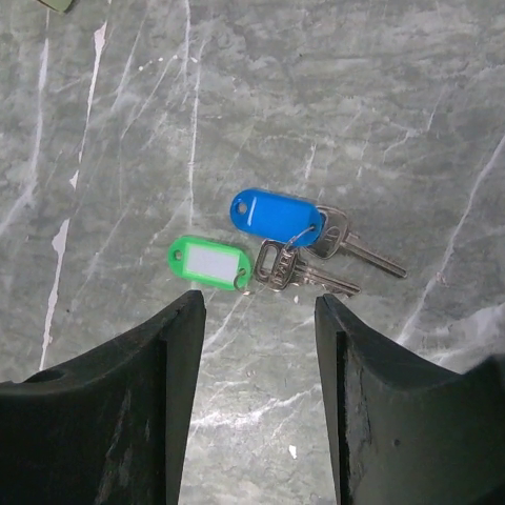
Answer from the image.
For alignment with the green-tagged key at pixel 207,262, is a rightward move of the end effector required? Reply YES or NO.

NO

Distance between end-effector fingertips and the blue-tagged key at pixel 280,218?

Measured from the fingertips, the blue-tagged key at pixel 280,218 is 2.4 inches away.

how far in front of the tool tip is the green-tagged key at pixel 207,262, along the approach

Moving straight along its axis, the tool tip reaches the level of the green-tagged key at pixel 207,262 after 2.0 inches.

